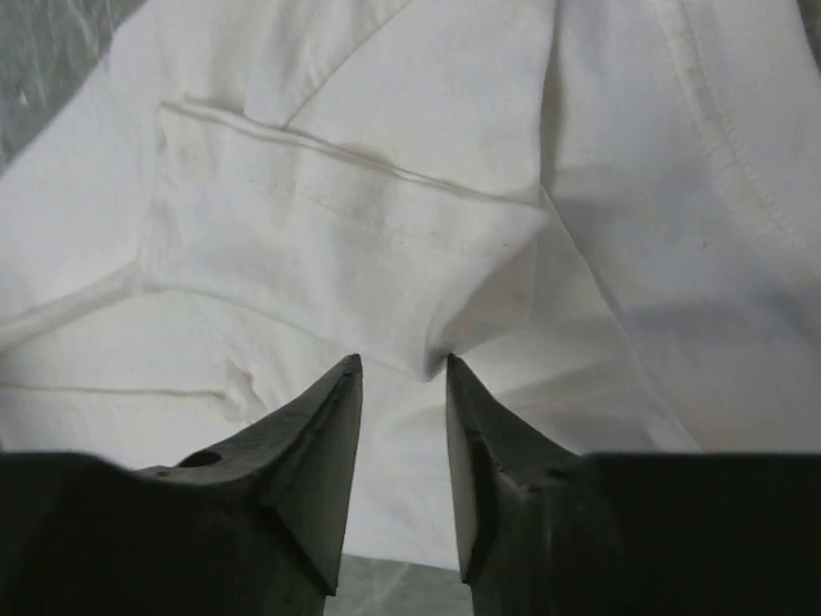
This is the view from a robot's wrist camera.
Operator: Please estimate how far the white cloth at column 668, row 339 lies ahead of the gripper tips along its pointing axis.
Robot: ~0.7 centimeters.
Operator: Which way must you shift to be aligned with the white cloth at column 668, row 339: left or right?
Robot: Right.
